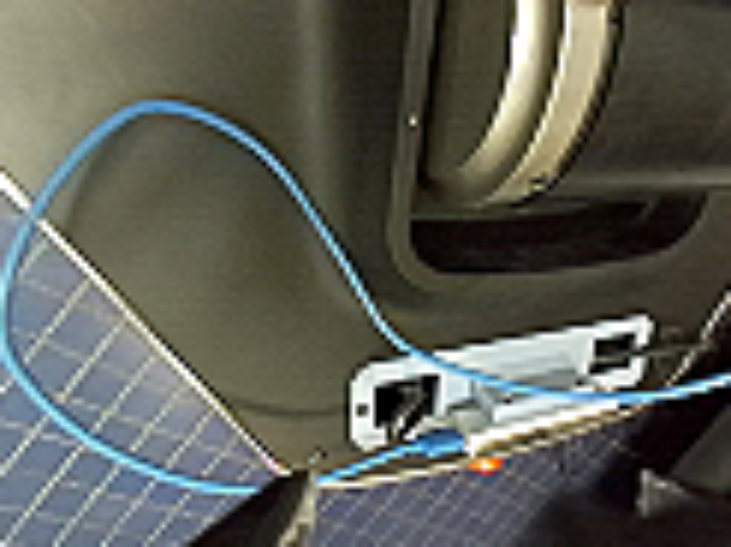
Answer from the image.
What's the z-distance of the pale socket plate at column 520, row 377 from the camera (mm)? ~324mm
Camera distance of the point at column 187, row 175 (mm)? ~222mm
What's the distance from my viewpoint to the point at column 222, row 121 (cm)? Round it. ~21cm
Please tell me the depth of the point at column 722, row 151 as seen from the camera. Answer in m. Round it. ~0.21m
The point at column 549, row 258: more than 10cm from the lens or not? yes
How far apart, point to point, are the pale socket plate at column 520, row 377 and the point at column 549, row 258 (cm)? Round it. ~8cm
